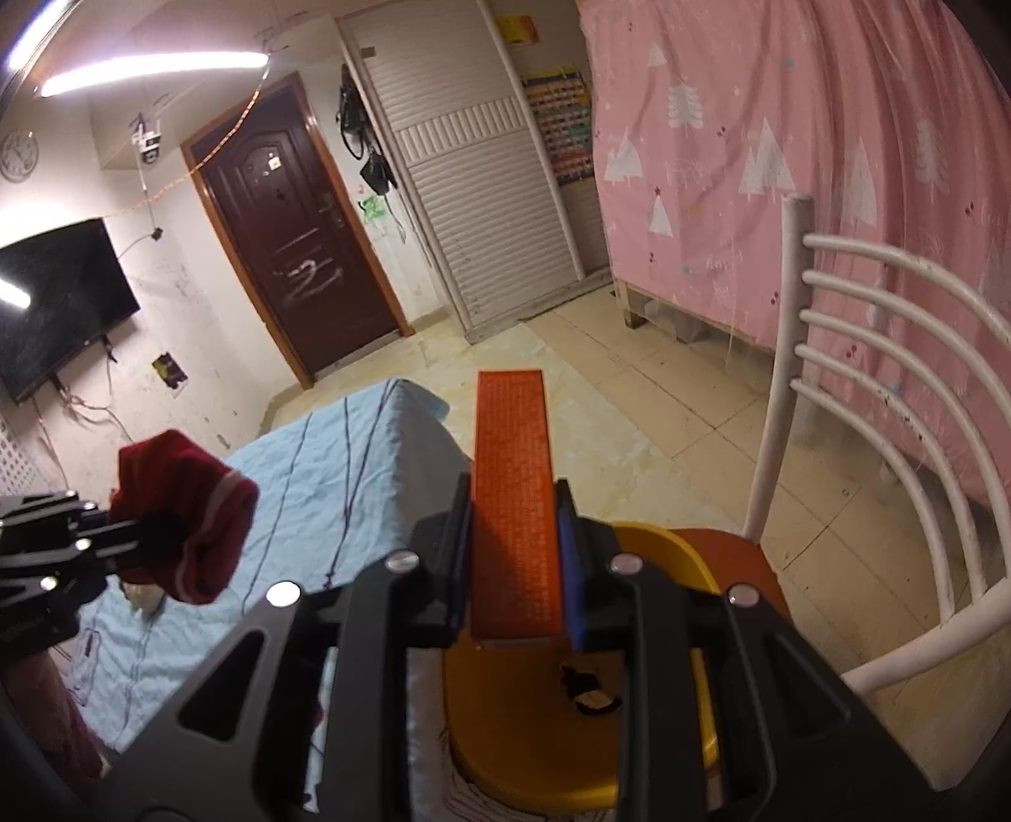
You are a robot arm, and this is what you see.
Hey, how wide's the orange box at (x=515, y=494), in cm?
2.3 cm
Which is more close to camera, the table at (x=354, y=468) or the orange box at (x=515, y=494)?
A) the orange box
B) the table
A) the orange box
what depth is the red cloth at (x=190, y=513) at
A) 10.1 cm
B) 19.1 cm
A) 10.1 cm
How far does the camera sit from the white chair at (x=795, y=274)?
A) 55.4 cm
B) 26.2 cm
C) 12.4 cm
B) 26.2 cm
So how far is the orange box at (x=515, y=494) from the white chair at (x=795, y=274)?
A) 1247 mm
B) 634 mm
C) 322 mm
C) 322 mm
